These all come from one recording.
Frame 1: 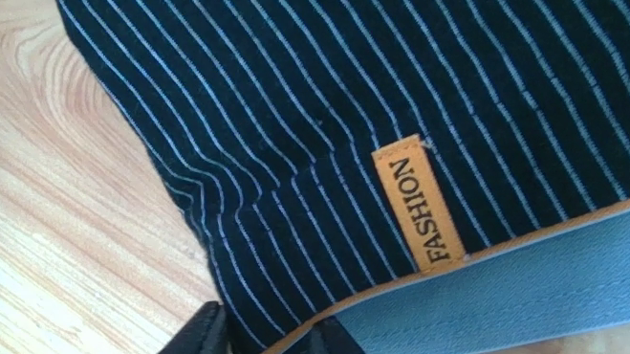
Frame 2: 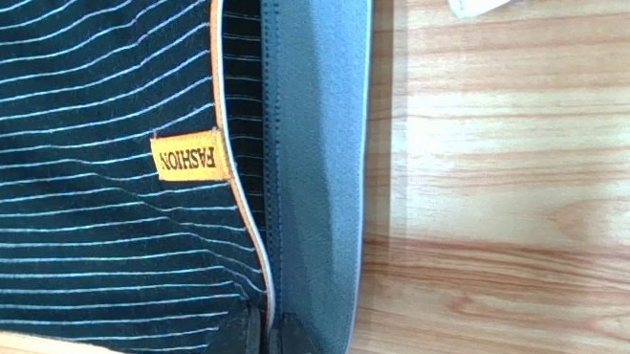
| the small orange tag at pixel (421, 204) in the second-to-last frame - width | 0.4 in |
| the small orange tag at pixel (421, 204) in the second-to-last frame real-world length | 1.1 in |
